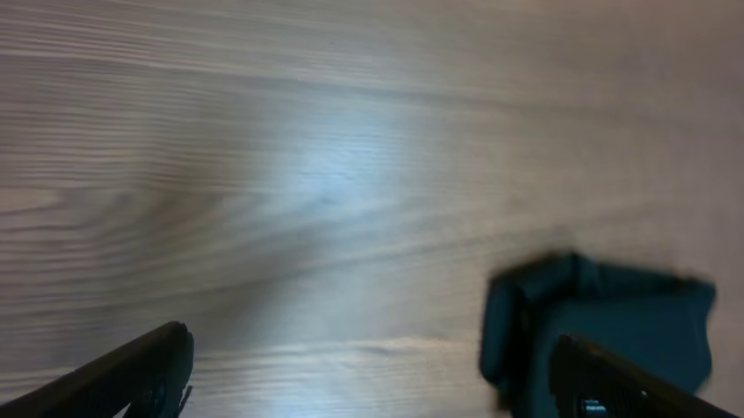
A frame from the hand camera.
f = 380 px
Is the fabric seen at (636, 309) on the gripper's right or left side?
For the fabric, it's right.
Suppose you drive the end effector forward by 400 millimetres. Would you still come up short of the fabric? Write 1 for yes and 0 for no.
0
